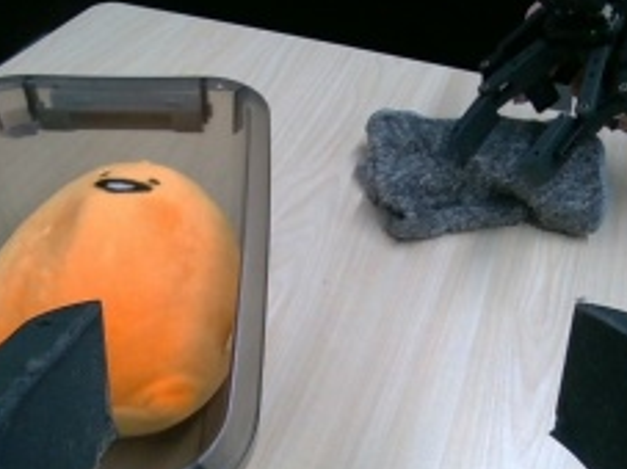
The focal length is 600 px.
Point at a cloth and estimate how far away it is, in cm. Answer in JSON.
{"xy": [415, 191], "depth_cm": 41.5}
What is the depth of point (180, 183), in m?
0.30
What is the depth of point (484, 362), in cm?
35.3
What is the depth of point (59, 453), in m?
0.08
